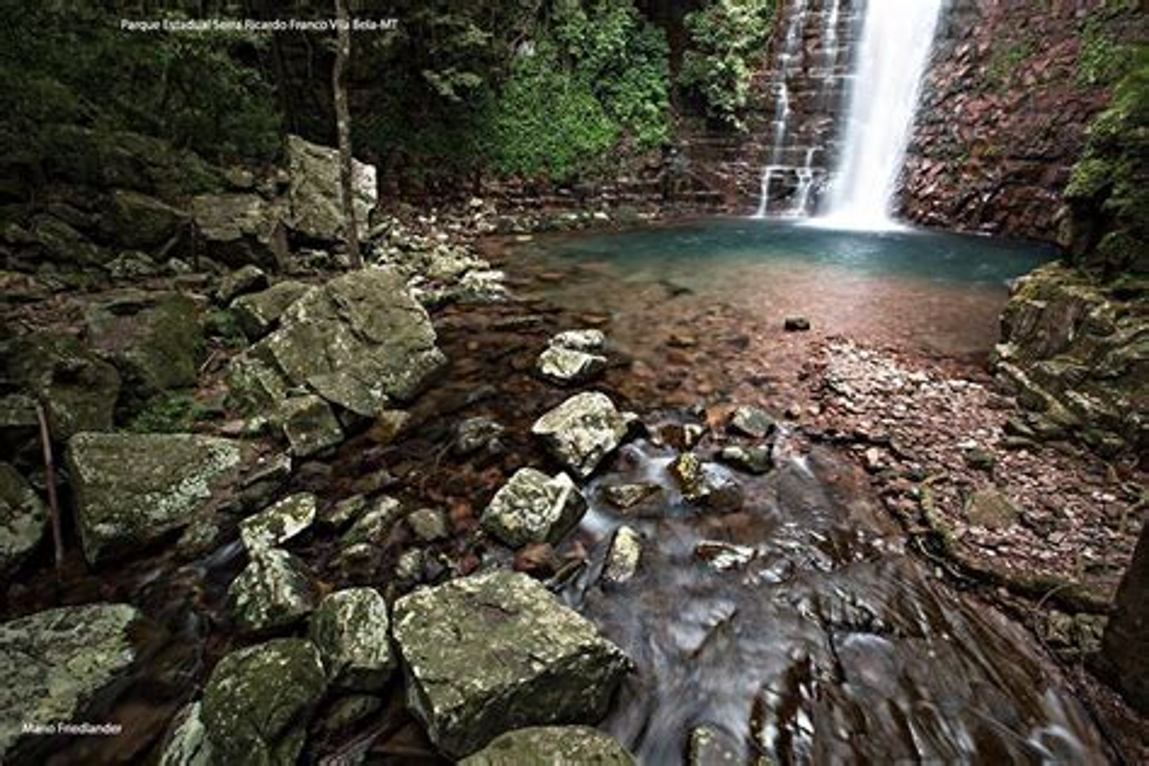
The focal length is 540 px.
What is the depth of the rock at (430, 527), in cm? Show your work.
Endpoints: (406, 522), (447, 522)
Real size ≈ 25.5 cm
Apparent size = 447 - 406 = 41 px
Depth = focal length · real size / apparent size = 540 · 25.5 / 41 = 335.9 cm
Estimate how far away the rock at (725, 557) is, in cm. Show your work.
Endpoints: (695, 548), (752, 559)
Real size ≈ 35.2 cm
Apparent size = √((752 - 695)² + (559 - 548)²) = 58 px
Depth = focal length · real size / apparent size = 540 · 35.2 / 58 = 327.7 cm
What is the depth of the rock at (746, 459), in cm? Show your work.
Endpoints: (719, 459), (773, 460)
Real size ≈ 40.8 cm
Apparent size = √((773 - 719)² + (460 - 459)²) = 54 px
Depth = focal length · real size / apparent size = 540 · 40.8 / 54 = 408.0 cm
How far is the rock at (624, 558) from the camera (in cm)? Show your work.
Endpoints: (632, 528), (615, 583)
Real size ≈ 34.2 cm
Apparent size = √((632 - 615)² + (583 - 528)²) = 58 px
Depth = focal length · real size / apparent size = 540 · 34.2 / 58 = 318.4 cm
